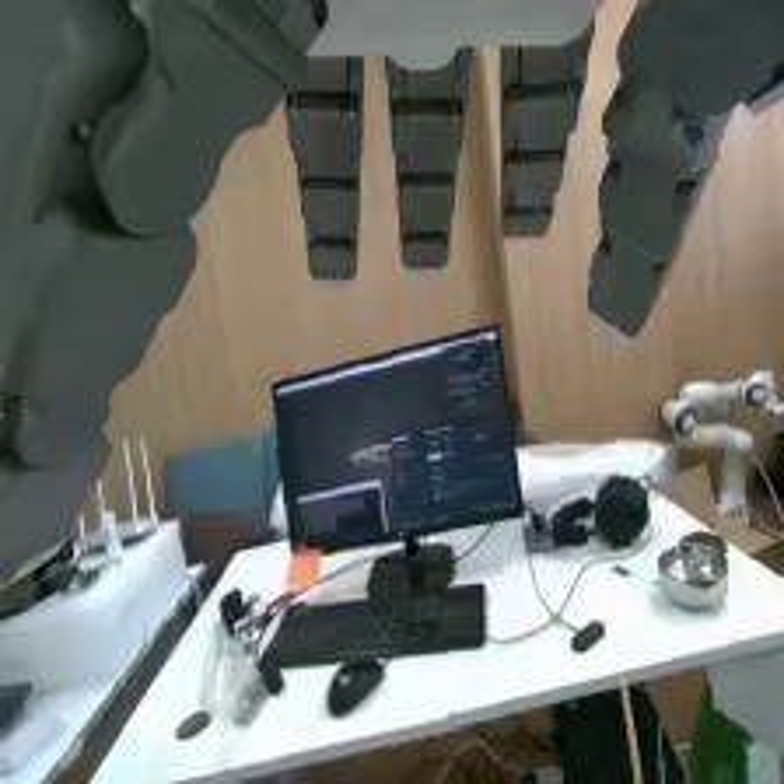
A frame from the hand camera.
Weighing the metal bowl near 694,572 against the dark monitor near 414,442 for camera distance, the nearer is the metal bowl.
In the real world, the longest dimension of the dark monitor near 414,442 is about 0.537 m.
